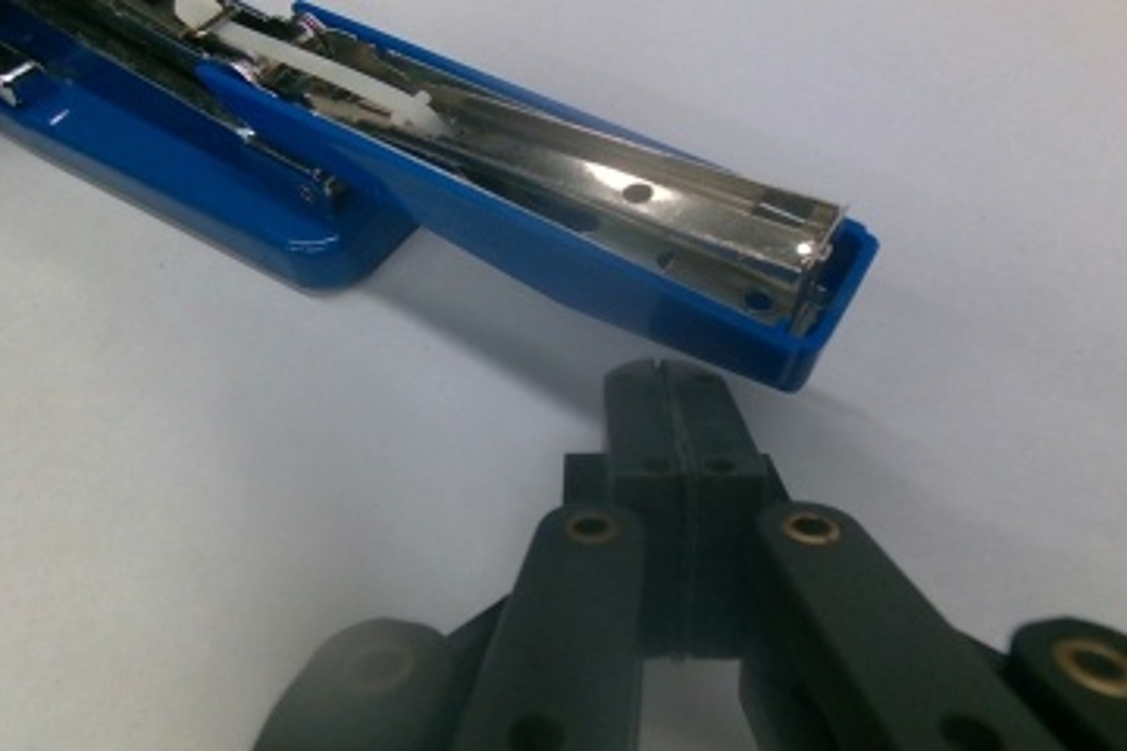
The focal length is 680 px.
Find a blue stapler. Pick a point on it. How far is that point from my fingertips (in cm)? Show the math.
Where the fingertips would meet: at (650, 426), depth ≈ 11.2 cm
Blue stapler: at (292, 132), depth ≈ 11.7 cm
Ahead = object depth - fingertip depth = 11.7 - 11.2 = 0.5 cm
Right of the fingertips ≈ -6.1 cm
Down from the fingertips ≈ -5.0 cm
Total distance = √(ahead² + right² + down²) = √(0.5² + (-6.1)² + (-5.0)²) = 7.9 cm
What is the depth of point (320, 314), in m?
0.13
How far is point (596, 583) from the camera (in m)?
0.06
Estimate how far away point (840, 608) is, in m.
0.06
